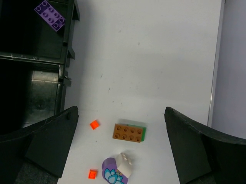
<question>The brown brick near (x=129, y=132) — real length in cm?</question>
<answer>6.4</answer>
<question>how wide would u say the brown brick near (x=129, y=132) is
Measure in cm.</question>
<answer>3.2</answer>
